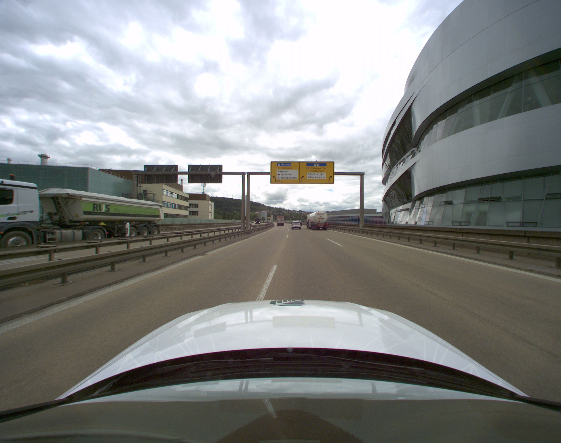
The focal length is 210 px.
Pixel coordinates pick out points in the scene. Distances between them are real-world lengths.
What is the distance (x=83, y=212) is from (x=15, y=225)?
4.00m

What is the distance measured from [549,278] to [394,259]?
373cm

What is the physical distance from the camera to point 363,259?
8.25m

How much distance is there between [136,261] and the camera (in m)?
7.91

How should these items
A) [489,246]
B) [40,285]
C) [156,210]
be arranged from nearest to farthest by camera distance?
1. [40,285]
2. [489,246]
3. [156,210]

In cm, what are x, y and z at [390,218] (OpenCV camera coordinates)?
(3862, -79, 7673)

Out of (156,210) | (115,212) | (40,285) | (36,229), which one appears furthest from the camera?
(156,210)

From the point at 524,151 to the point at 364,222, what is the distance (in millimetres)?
23228

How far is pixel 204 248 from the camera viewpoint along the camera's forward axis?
11.9 m

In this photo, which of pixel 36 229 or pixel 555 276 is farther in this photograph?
pixel 36 229

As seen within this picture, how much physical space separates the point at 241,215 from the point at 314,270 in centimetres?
2120

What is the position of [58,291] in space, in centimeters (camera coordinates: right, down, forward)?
(-492, 153, 457)

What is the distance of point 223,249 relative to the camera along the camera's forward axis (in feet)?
39.1

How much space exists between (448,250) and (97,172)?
7216cm

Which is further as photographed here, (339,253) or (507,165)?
(507,165)

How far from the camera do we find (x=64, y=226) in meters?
11.3

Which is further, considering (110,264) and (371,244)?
(371,244)

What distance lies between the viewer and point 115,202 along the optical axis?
1448 centimetres

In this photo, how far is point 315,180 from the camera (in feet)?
86.5

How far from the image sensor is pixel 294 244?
46.1 ft

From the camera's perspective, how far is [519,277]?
532 centimetres

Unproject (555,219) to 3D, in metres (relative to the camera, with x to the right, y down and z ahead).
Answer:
(33.26, -0.16, 25.78)

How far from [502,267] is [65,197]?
19.5m
